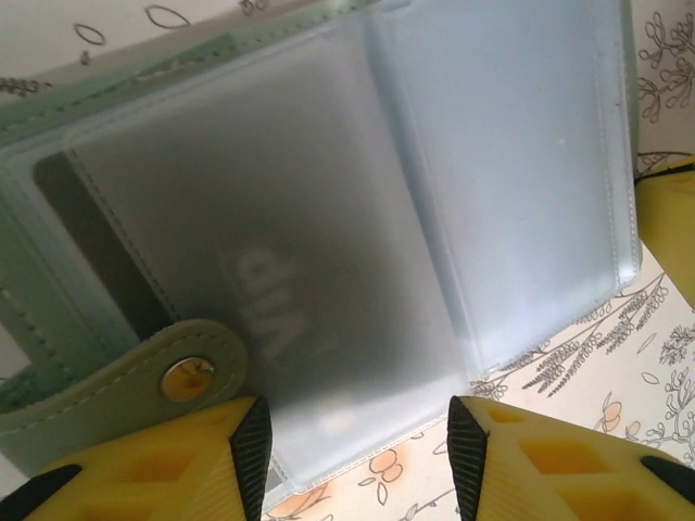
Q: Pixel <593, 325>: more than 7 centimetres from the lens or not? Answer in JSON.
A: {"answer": true}
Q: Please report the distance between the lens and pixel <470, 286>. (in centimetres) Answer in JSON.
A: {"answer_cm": 10.9}
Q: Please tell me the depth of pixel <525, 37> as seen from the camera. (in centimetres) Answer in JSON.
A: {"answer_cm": 9.8}
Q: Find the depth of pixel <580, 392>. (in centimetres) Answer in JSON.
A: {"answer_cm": 15.2}
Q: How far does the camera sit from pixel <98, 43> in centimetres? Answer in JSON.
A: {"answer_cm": 7.3}
